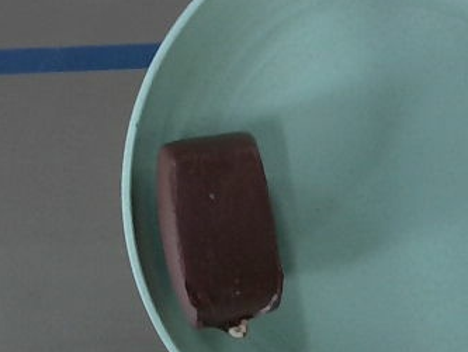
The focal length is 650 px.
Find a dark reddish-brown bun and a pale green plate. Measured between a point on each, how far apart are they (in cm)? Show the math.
Dark reddish-brown bun: pixel (217, 233), depth ~ 21.1 cm
Pale green plate: pixel (444, 187), depth ~ 24.7 cm
Difference across the image ~ 8.7 cm
Depth difference = 24.7 - 21.1 = 3.6 cm
Total distance = sqrt(difference across the image**2 + depth difference**2) = sqrt(8.7**2 + 3.6**2) = 9.4 cm
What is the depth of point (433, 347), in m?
0.24
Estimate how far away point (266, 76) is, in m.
0.25
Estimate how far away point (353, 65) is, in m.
0.25
